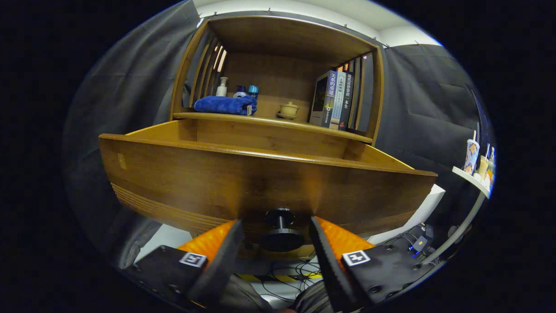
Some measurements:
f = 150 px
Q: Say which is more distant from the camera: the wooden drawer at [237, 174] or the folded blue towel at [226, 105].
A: The folded blue towel.
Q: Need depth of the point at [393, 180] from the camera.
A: 13.1 centimeters.
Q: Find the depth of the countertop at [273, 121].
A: 34.8 centimeters.
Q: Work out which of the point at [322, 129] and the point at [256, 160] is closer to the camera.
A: The point at [256, 160].
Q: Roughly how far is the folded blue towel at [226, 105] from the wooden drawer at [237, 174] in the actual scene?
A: 38.0 centimeters.
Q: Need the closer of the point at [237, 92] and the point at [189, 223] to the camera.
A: The point at [189, 223].
